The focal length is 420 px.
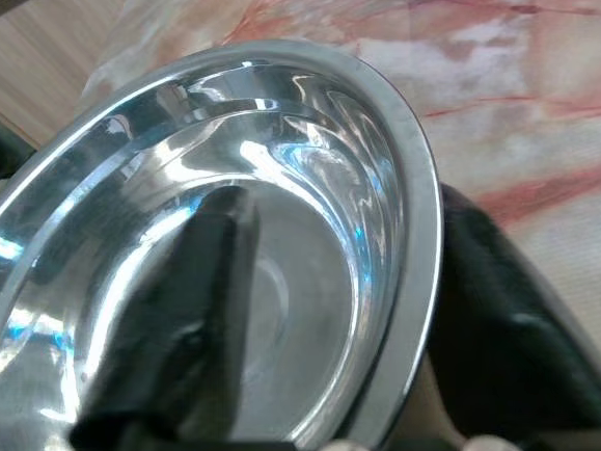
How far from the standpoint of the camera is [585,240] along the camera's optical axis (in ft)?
0.351

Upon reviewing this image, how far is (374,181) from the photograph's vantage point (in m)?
0.111

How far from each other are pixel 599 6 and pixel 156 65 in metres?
0.250

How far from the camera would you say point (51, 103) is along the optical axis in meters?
1.009

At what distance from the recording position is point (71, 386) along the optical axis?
0.134 metres

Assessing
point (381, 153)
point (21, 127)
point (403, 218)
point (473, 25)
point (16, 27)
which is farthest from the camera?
point (21, 127)

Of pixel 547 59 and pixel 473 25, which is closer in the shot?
pixel 547 59

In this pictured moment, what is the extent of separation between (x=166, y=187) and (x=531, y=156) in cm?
12.8

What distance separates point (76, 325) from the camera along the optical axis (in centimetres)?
14.7

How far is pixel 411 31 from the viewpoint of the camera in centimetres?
19.2

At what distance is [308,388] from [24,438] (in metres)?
0.079

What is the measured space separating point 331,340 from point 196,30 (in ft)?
0.839

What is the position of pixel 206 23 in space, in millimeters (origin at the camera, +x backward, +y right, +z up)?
(-289, -67, 142)

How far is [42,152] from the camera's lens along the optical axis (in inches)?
5.81

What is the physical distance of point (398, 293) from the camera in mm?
65

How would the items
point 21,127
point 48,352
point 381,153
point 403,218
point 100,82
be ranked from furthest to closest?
point 21,127 → point 100,82 → point 48,352 → point 381,153 → point 403,218

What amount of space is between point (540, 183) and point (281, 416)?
100mm

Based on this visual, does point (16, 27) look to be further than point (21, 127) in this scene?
No

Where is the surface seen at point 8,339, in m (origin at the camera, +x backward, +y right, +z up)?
(-0.132, -0.092, -0.036)

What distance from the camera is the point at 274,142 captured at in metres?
0.143

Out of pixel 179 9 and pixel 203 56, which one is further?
pixel 179 9

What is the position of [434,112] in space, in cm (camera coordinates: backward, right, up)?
(-15.5, 5.0, 4.2)

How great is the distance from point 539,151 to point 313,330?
0.293ft
